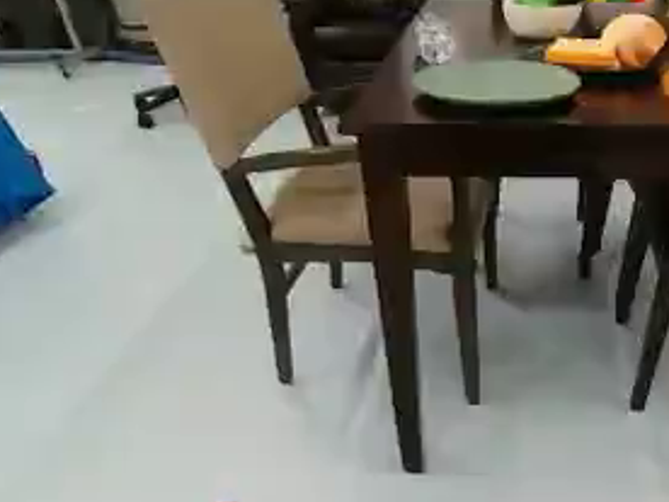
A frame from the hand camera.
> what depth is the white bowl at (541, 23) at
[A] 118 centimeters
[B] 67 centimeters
A
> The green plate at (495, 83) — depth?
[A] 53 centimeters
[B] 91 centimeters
B
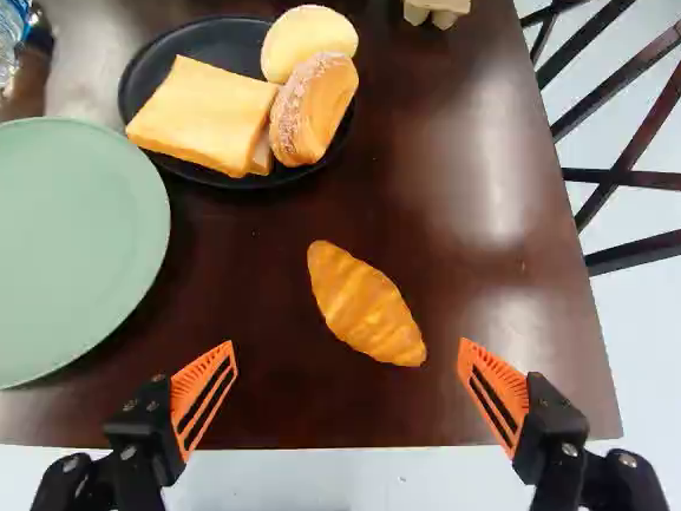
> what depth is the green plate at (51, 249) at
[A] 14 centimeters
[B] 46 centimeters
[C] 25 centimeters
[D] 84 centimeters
C
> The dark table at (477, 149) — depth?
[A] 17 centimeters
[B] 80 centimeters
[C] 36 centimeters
C
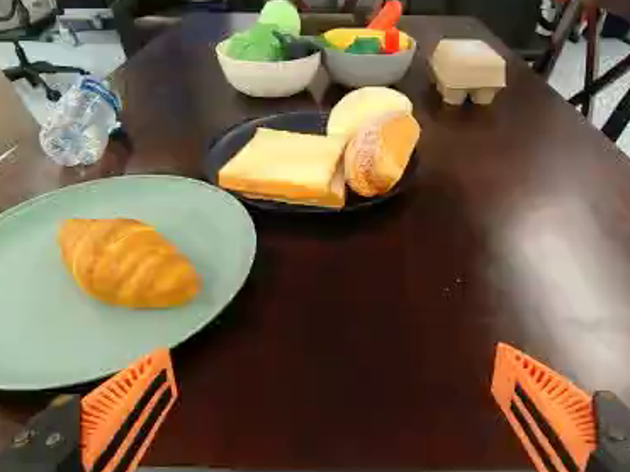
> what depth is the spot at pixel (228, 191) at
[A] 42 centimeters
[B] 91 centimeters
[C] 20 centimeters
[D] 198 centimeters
A
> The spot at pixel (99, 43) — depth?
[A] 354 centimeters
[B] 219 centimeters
A
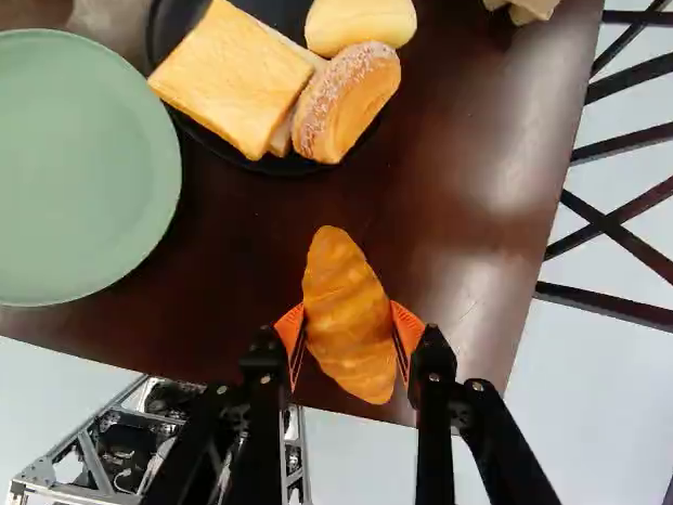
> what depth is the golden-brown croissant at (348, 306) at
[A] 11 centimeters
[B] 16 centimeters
B
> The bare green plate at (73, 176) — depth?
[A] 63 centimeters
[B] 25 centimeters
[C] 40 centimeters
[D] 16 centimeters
B
